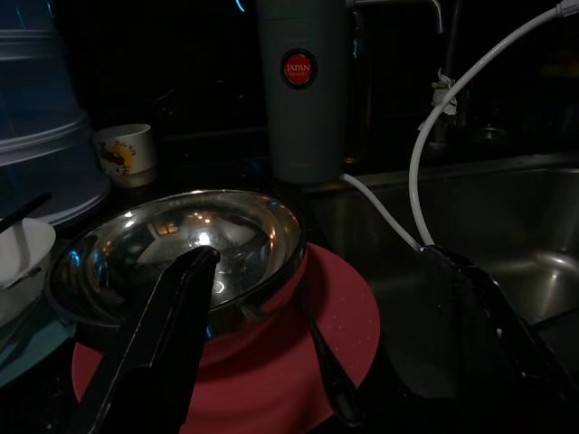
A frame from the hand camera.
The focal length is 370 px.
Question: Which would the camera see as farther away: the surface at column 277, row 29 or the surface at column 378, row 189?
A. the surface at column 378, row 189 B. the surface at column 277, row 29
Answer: A.

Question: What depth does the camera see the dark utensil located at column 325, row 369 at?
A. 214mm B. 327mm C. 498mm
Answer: A.

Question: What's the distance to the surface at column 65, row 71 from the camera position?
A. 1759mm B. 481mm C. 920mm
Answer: B.

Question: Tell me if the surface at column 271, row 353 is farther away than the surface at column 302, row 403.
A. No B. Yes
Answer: B.

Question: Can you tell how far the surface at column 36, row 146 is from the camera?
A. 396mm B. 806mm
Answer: A.

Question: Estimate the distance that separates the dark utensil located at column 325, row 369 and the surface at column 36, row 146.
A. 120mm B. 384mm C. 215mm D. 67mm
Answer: B.

